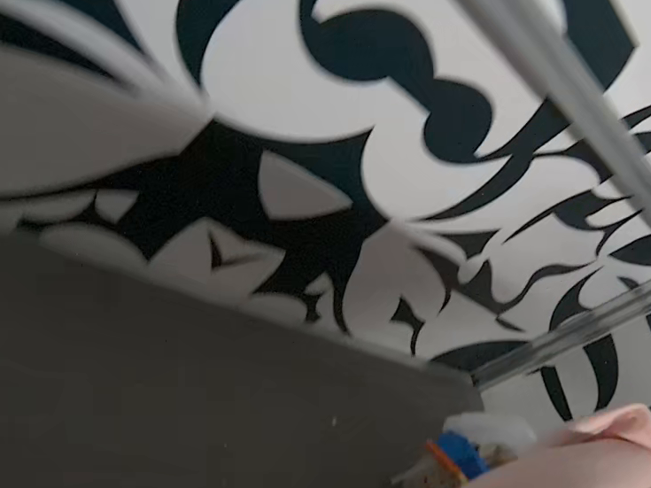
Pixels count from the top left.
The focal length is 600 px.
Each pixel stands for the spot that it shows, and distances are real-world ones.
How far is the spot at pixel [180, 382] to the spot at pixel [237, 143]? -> 21.3 centimetres
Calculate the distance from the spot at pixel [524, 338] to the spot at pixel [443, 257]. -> 33.5 centimetres
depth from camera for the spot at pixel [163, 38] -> 44.4 centimetres
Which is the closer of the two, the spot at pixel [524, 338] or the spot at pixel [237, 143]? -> the spot at pixel [237, 143]
